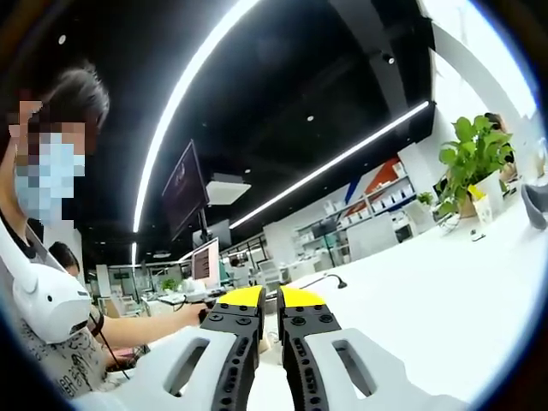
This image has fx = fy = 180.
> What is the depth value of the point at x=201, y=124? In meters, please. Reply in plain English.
2.35 m from the camera.
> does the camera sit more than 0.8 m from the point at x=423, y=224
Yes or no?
Yes
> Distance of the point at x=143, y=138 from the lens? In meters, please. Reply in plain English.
Somewhere near 2.05 m.
